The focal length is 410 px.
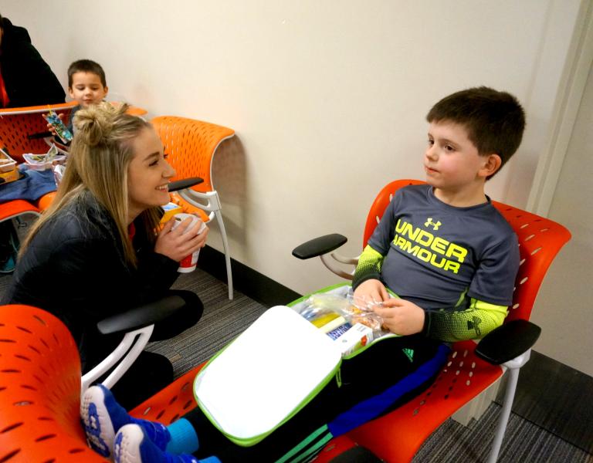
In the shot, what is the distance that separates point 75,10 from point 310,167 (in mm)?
2130

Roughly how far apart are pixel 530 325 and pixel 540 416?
32.2 inches

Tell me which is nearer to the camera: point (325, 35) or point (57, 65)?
point (325, 35)

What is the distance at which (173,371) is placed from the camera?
171 centimetres

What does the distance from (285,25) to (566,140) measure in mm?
1076

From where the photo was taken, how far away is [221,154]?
213 centimetres

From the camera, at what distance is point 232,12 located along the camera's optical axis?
5.82ft

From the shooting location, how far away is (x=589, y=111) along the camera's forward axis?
1134mm

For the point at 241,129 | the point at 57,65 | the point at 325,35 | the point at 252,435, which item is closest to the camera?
the point at 252,435

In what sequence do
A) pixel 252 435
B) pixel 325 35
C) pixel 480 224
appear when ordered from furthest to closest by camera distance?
pixel 325 35 > pixel 480 224 > pixel 252 435

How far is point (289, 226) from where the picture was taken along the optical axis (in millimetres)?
1946

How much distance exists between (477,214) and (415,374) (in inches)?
17.6

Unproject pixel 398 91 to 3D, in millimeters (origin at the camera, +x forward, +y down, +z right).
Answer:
(1366, -467, 338)

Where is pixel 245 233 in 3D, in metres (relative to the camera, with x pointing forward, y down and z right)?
(2.21, 0.01, -0.28)

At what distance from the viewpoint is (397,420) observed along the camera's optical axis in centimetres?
97

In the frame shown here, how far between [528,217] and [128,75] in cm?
234

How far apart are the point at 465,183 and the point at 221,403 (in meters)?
0.81

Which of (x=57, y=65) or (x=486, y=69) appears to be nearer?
(x=486, y=69)

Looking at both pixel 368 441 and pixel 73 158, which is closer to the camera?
pixel 368 441

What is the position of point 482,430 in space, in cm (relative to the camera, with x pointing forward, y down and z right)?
(153, 74, 69)

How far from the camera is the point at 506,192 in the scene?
48.6 inches

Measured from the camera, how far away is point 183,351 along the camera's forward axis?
6.33ft

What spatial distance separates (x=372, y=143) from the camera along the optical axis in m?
1.49
